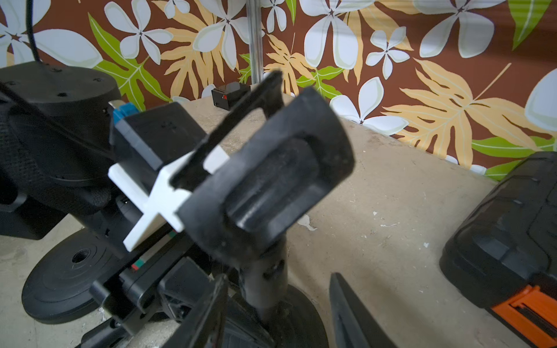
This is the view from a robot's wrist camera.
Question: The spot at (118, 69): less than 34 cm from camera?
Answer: No.

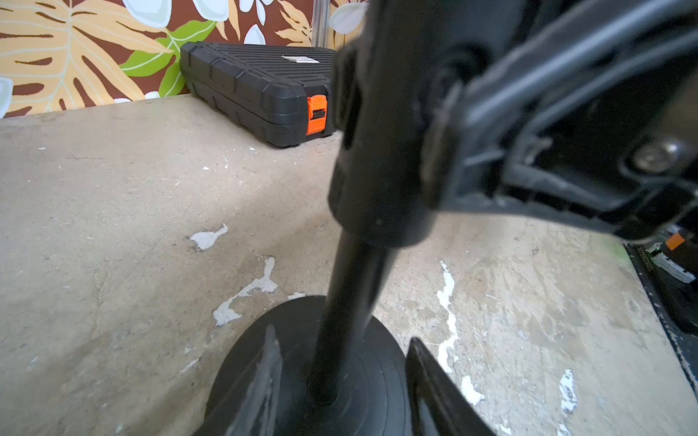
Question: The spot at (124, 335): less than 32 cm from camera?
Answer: Yes.

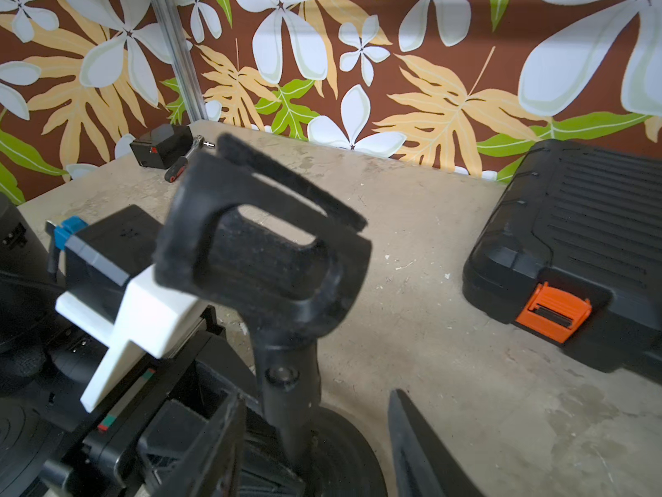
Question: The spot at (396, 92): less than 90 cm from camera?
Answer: Yes.

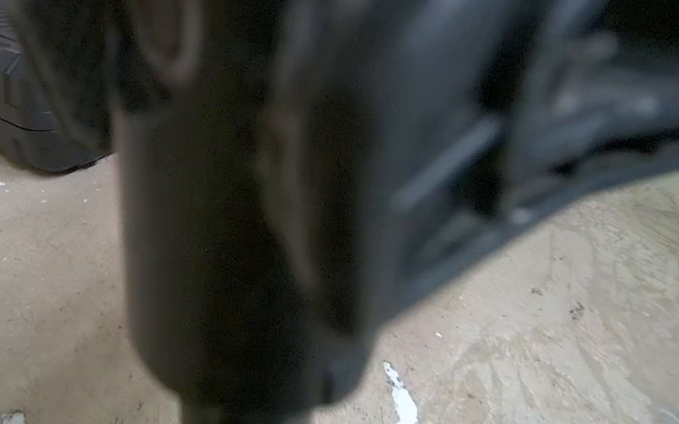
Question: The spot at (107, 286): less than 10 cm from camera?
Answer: No.

